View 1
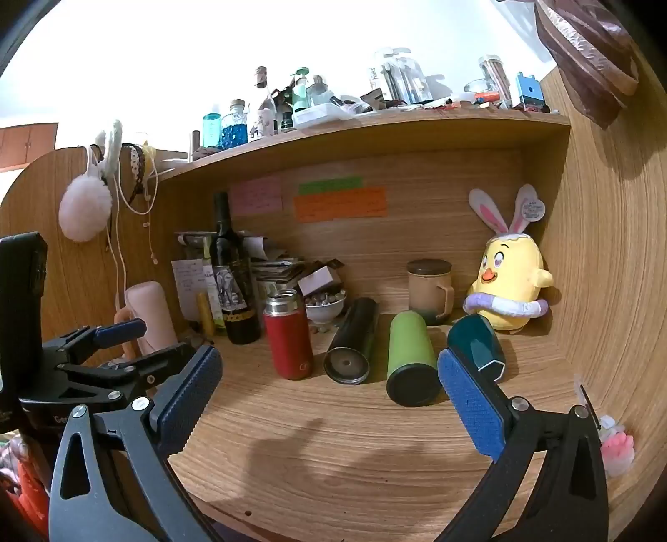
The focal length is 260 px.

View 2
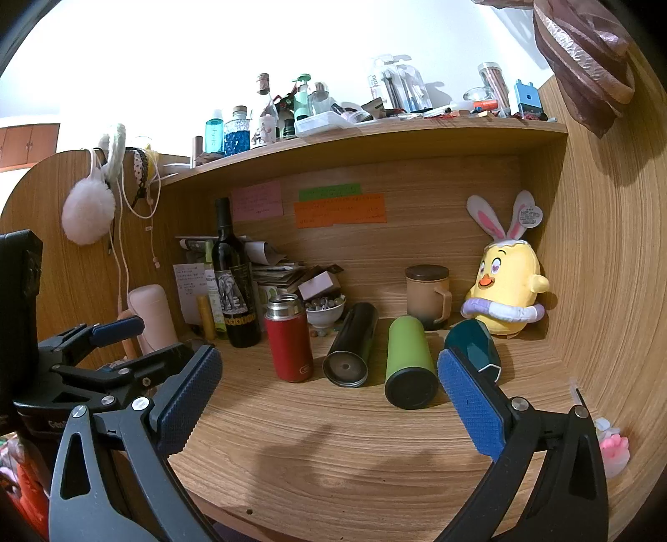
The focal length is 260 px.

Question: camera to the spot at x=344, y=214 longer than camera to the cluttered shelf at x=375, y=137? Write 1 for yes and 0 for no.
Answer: 1

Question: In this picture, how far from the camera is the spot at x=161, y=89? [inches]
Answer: 24.6 inches

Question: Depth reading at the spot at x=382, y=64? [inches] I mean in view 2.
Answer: 15.7 inches

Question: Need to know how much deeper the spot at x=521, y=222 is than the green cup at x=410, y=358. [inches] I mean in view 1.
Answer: 4.0 inches

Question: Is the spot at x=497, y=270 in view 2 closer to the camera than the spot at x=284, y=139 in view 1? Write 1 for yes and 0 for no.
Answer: 0

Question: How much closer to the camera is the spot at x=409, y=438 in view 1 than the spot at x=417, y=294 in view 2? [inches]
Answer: 9.6 inches

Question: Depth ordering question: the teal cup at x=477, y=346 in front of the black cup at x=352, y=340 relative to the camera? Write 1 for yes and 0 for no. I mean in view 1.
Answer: 1

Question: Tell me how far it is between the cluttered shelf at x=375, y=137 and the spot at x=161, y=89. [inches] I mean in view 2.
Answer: 36.7 inches

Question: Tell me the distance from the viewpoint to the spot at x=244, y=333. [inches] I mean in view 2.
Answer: 19.0 inches

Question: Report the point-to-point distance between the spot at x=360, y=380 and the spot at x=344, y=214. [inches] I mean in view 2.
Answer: 14.2 inches

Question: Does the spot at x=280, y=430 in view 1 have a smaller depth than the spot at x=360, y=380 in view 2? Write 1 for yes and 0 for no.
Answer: 1

